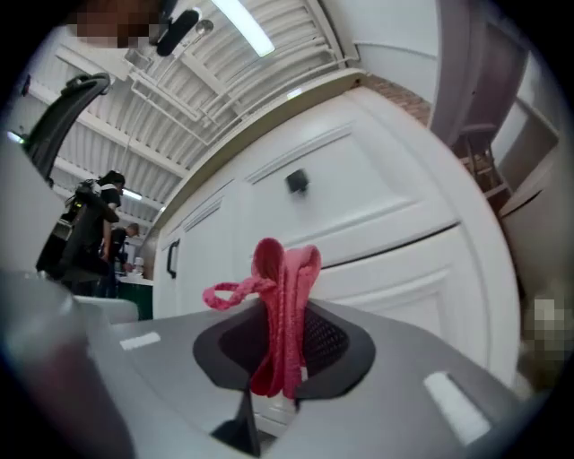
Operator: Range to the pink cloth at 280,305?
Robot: The pink cloth at 280,305 sits about 8.5 centimetres away.
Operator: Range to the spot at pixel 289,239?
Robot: The spot at pixel 289,239 sits about 16.4 centimetres away.
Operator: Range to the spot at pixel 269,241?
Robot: The spot at pixel 269,241 sits about 9.7 centimetres away.
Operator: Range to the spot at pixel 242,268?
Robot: The spot at pixel 242,268 sits about 18.8 centimetres away.
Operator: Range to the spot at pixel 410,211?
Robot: The spot at pixel 410,211 sits about 10.5 centimetres away.
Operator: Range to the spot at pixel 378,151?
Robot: The spot at pixel 378,151 sits about 13.7 centimetres away.
